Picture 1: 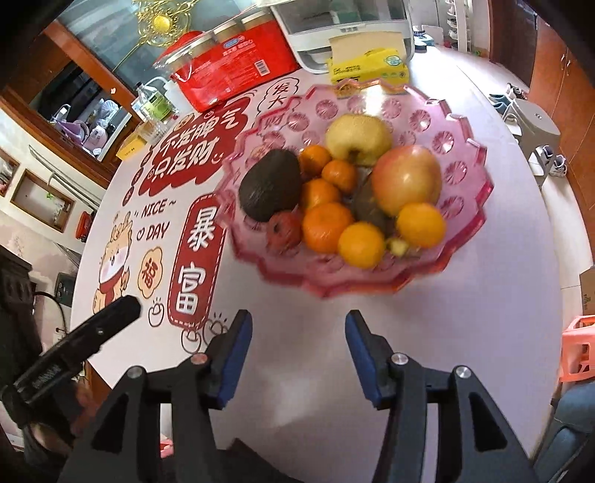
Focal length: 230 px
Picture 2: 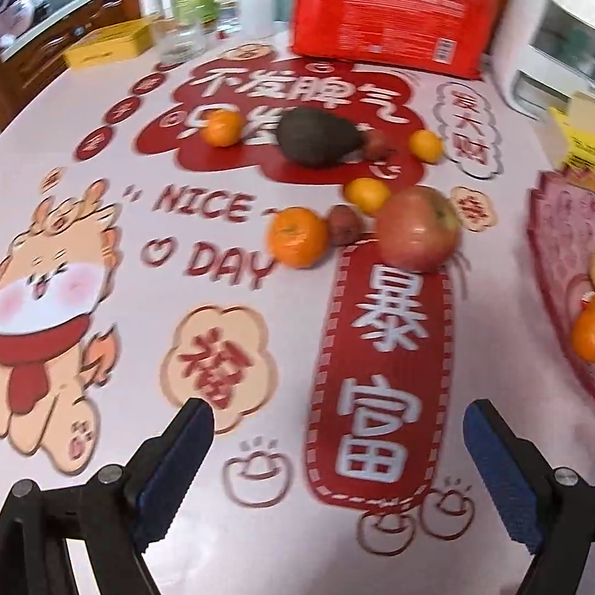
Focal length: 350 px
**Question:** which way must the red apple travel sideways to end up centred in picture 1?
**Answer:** Left

